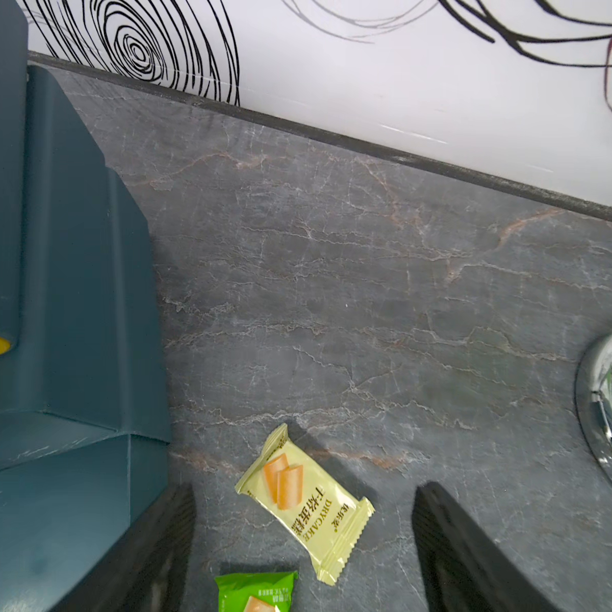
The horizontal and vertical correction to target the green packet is 4 cm left and 16 cm down.
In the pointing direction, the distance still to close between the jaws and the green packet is 5 cm.
